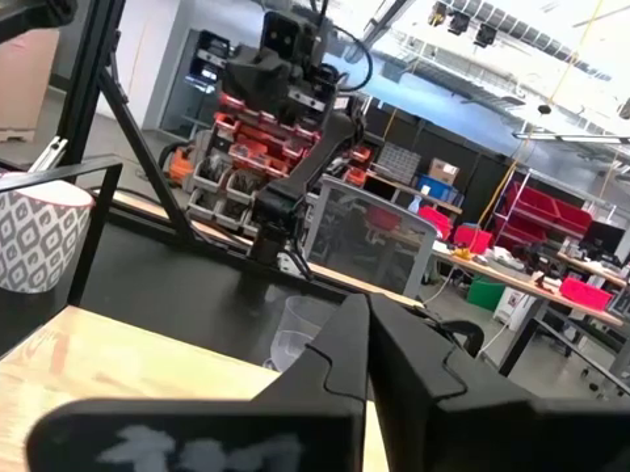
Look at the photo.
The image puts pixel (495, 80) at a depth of 4.48 metres.
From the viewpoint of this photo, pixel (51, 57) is 3.53 metres away.
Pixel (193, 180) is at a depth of 2.38 metres.
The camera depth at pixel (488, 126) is 4.63 metres.
